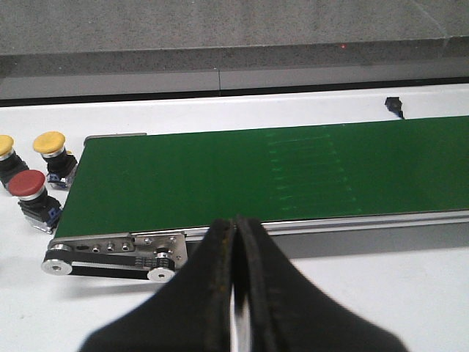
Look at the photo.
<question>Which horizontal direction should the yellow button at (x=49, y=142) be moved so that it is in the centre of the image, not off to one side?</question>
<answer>right</answer>
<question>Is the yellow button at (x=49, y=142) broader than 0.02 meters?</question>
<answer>Yep</answer>
